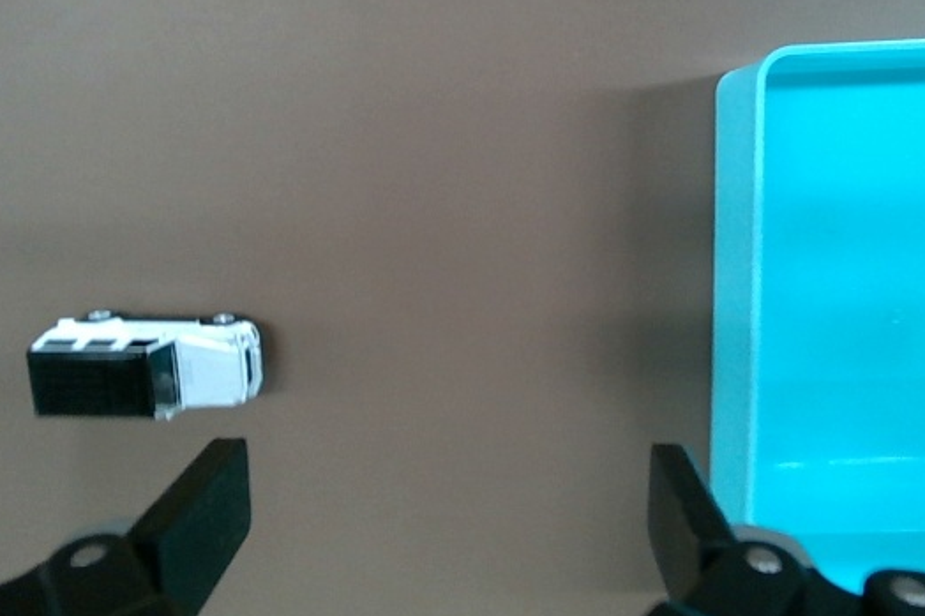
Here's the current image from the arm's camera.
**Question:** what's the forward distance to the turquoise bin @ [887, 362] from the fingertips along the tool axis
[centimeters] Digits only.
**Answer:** 25.2

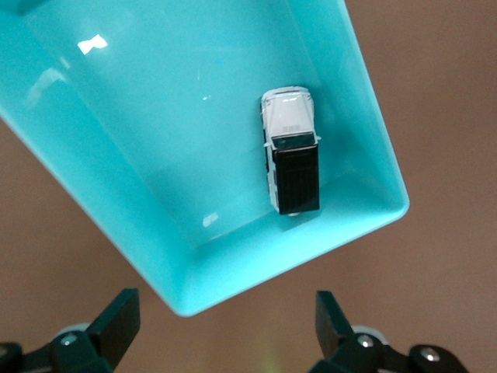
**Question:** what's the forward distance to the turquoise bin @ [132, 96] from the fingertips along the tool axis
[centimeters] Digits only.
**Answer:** 15.7

